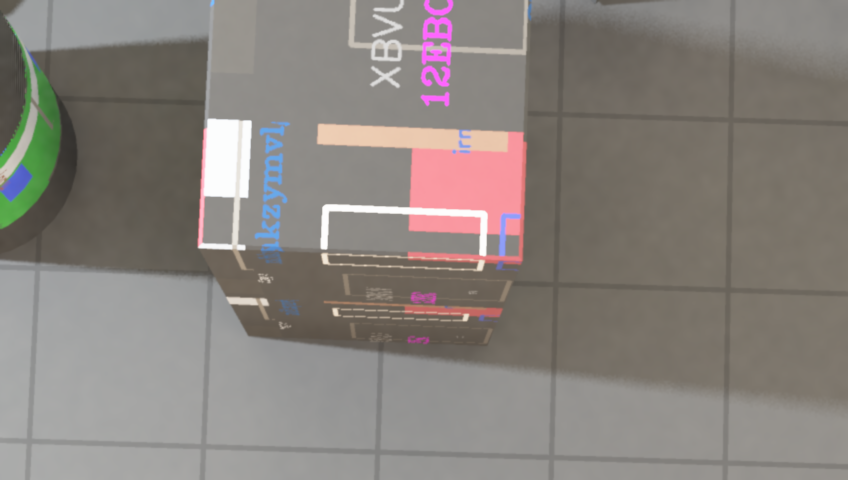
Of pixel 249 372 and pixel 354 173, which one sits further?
pixel 249 372

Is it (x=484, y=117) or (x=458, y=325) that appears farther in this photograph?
(x=458, y=325)

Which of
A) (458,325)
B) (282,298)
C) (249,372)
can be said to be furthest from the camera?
(249,372)

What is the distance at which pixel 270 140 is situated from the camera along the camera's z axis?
590 millimetres

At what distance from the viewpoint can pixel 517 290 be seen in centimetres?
80.0

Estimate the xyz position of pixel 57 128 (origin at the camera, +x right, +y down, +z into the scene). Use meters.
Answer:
(-0.101, -0.031, 0.754)

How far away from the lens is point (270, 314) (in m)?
0.729

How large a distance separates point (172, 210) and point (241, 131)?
215 millimetres

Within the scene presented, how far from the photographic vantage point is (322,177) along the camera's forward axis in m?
0.589

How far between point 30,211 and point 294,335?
84 millimetres

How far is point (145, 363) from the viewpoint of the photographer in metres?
0.796

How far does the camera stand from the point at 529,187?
0.804m

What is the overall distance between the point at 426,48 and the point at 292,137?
3.5cm

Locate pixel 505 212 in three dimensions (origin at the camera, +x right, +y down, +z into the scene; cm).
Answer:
(1.8, -0.6, 58.9)

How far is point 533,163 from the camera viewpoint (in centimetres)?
80.5

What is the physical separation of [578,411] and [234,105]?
23.6cm

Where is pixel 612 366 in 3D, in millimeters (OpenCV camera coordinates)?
(55, 37, 798)

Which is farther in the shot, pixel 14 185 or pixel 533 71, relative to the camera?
pixel 533 71

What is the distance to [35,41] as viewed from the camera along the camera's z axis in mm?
808

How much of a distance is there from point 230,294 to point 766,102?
20.3 centimetres

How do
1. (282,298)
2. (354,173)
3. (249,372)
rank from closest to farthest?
(354,173), (282,298), (249,372)

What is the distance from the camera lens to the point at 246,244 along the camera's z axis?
0.587 metres

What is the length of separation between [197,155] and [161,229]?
0.079 ft
